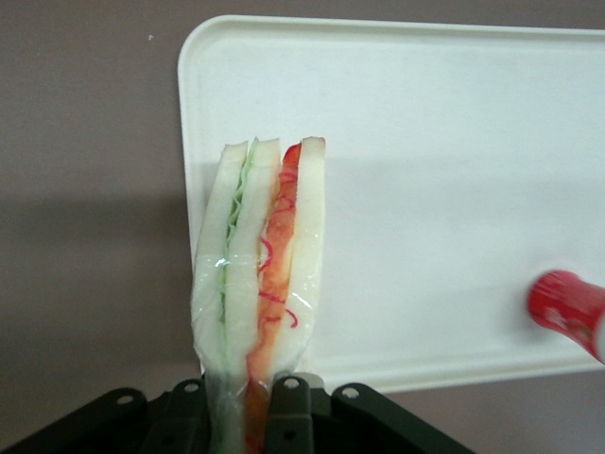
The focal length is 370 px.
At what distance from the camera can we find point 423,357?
0.298m

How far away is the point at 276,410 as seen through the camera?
0.100m

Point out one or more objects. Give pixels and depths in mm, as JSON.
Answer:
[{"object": "sandwich", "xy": [258, 274], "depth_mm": 132}]

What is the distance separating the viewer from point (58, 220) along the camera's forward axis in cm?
24.1

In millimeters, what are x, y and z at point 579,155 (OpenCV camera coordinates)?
(217, -60, 287)

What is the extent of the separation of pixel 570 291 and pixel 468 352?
0.089 metres

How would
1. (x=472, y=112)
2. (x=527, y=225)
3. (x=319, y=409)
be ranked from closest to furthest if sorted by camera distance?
1. (x=319, y=409)
2. (x=472, y=112)
3. (x=527, y=225)

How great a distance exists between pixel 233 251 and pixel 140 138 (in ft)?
0.492

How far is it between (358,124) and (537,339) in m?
0.238

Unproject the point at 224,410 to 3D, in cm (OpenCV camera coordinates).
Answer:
(-2.7, 5.9, 12.2)

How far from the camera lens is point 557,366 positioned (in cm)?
31.9

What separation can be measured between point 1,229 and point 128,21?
156mm

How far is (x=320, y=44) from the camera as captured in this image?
0.245 meters

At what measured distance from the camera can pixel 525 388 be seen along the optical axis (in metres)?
0.319

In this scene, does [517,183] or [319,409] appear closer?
[319,409]

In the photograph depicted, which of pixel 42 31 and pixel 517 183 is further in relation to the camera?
pixel 517 183

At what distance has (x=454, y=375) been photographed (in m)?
0.305

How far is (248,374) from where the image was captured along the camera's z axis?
0.125 m
